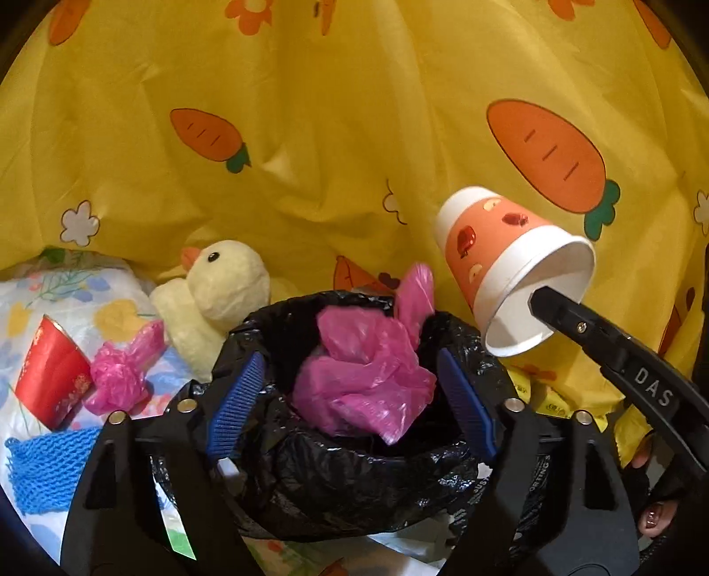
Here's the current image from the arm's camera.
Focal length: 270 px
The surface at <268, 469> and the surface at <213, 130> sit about 43.1 centimetres from each other.
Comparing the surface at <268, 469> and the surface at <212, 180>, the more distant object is the surface at <212, 180>.
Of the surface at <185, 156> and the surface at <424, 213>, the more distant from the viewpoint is the surface at <185, 156>.
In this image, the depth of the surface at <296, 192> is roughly 38.0 centimetres.
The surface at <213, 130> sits 32.8 centimetres from the camera.
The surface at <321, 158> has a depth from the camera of 35.7 centimetres.
